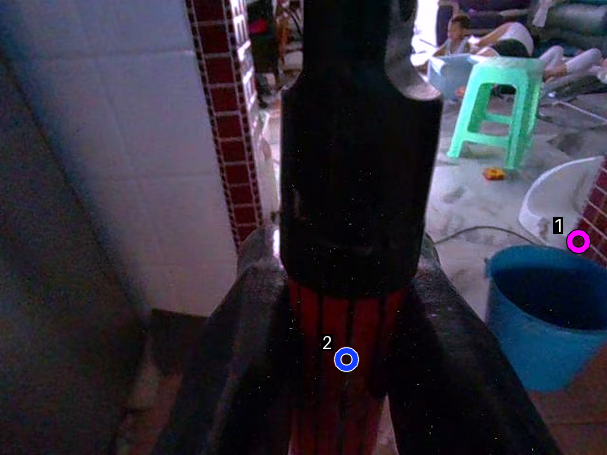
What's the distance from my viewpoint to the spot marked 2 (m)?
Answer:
It's roughly 0.07 metres from the lens.
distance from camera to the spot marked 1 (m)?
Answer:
Roughly 1.06 metres from the viewpoint.
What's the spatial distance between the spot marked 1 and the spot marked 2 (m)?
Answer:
About 1.23 metres.
